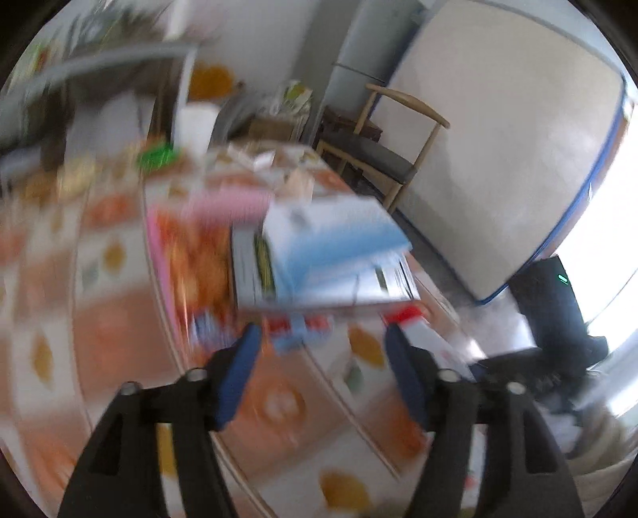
The scene depth at the tall white board @ column 503, row 159 is ninety-one centimetres.
The scene depth at the surface at column 509, row 214 is ninety-six centimetres.
The scene depth at the table @ column 120, row 303 is seventeen centimetres.
The scene depth at the wooden chair @ column 383, row 152 is one hundred centimetres.
